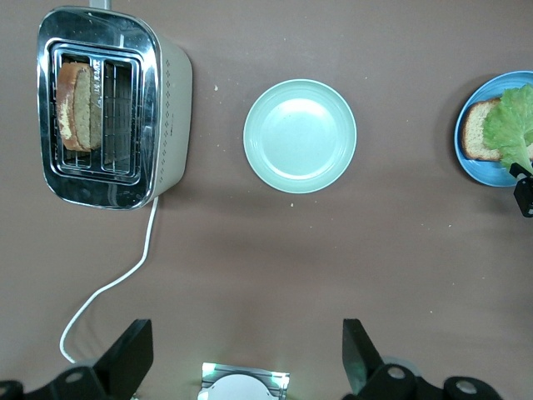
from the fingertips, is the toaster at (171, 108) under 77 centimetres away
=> yep
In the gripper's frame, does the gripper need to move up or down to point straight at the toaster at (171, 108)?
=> up
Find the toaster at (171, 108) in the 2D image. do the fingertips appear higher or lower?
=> lower
